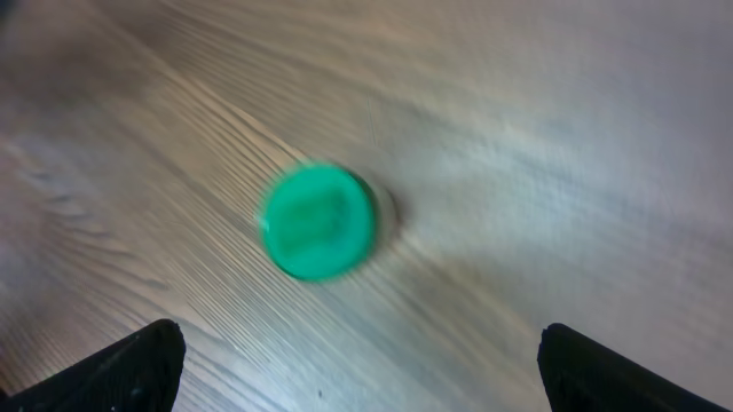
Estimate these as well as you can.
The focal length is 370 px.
range to the green plastic lid: 0.199 m
the green plastic lid breadth: 0.066 m
